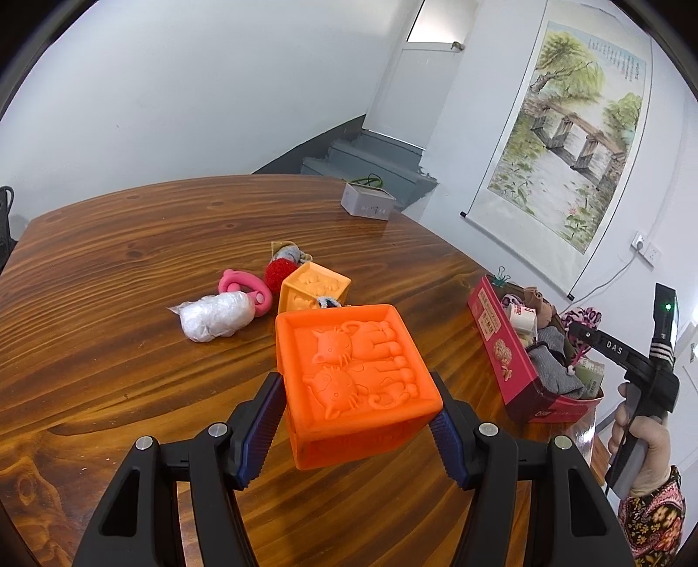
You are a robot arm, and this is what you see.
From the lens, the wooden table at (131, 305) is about 22.6 cm away.
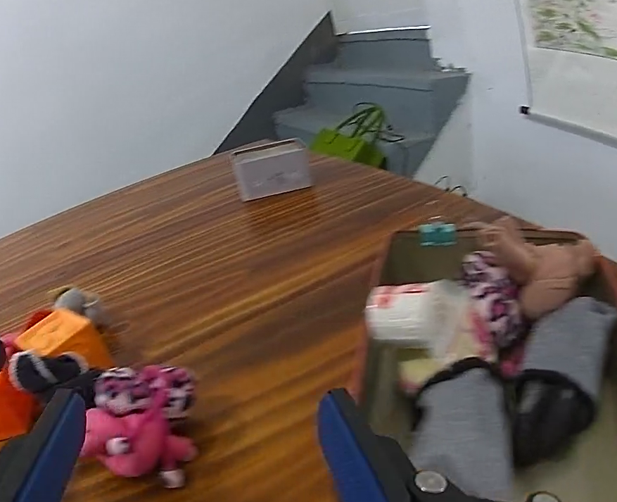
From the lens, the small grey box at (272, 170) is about 62.0 cm away.
